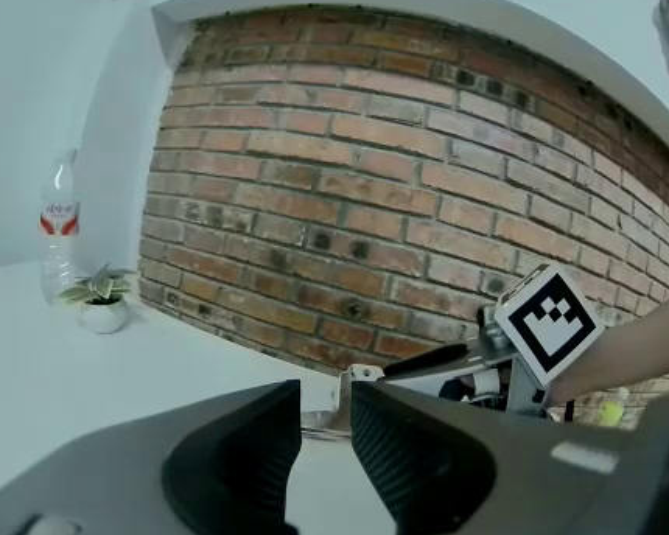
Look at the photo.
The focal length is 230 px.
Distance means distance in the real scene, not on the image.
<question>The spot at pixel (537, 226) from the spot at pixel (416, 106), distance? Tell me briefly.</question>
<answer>I get 35cm.</answer>
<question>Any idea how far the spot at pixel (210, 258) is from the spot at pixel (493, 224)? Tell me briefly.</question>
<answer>~61cm</answer>
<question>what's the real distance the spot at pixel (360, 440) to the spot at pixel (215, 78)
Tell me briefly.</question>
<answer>Around 71cm.</answer>
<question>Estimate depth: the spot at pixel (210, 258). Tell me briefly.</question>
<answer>I'd estimate 50cm.</answer>
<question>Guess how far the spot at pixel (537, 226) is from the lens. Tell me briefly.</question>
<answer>Estimated at 40cm.</answer>
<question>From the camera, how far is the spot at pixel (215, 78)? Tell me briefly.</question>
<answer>About 44cm from the camera.</answer>
